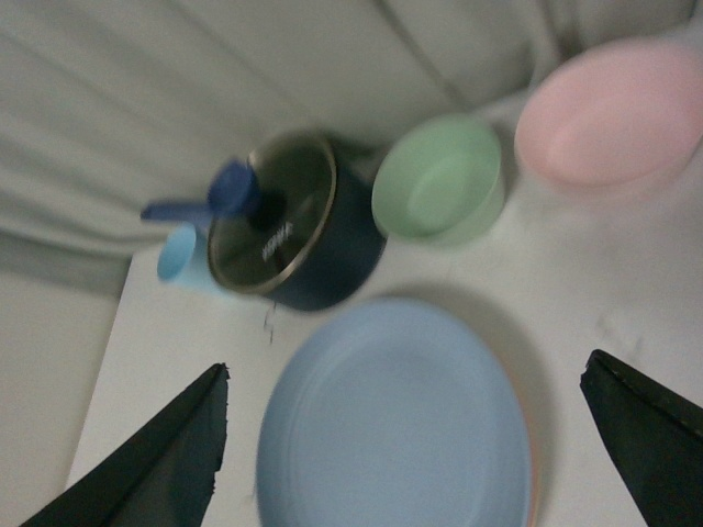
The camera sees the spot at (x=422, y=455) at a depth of 0.318 m.
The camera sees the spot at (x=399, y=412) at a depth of 0.341 m.
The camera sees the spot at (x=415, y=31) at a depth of 0.309 m.
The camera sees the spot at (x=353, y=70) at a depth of 0.333 m.
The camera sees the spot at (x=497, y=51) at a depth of 0.322 m.
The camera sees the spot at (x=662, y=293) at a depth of 0.265 m.
